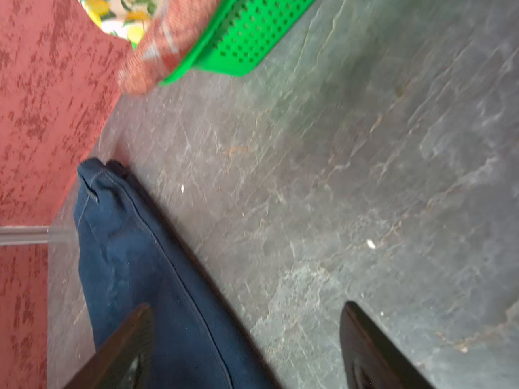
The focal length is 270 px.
Which side of the photo is the cloth at <136, 268> on, right or left? Return JSON.
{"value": "left"}
Would turning the camera left swing it away from or toward the cloth at <136, 268>? Return JSON.
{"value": "toward"}
